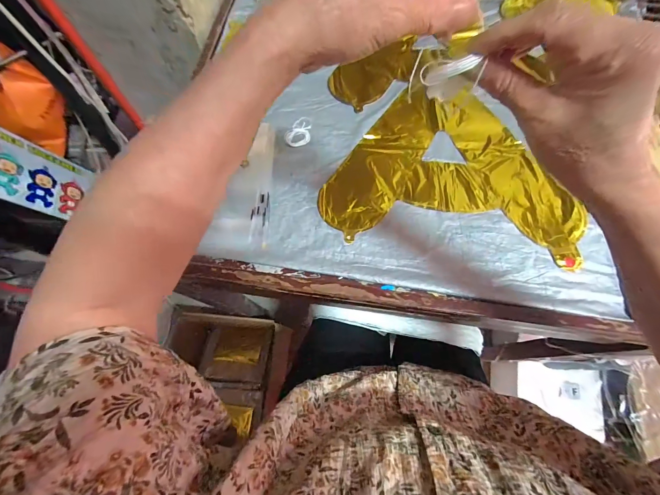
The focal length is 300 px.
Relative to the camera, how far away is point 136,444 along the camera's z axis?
0.521ft

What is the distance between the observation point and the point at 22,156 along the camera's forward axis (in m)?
0.851

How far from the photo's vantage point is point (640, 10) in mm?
630

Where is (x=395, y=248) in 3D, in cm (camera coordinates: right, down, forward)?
(9.9, 0.2, 45.6)

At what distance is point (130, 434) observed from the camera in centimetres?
15.8

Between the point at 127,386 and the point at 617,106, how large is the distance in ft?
1.043

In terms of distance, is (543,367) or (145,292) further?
(543,367)

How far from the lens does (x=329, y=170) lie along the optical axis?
0.507 meters

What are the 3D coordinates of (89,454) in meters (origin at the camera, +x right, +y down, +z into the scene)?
(-0.112, 0.097, 0.141)

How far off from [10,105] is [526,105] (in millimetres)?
1483

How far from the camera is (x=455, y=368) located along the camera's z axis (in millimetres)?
574

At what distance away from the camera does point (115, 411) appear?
161 mm

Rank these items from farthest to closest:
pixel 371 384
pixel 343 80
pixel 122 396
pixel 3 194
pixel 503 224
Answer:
pixel 3 194
pixel 343 80
pixel 503 224
pixel 371 384
pixel 122 396

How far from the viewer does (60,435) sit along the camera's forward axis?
0.471 ft

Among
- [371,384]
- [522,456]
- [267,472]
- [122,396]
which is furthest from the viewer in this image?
[371,384]

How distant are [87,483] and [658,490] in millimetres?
356

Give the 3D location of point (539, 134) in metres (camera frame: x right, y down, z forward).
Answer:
(0.137, -0.074, 0.198)

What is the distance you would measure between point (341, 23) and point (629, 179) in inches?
7.96

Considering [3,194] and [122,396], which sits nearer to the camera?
[122,396]

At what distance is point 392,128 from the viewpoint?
54.1 centimetres

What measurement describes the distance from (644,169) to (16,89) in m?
1.561

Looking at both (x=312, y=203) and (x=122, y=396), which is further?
(x=312, y=203)

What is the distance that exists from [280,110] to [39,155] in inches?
33.89
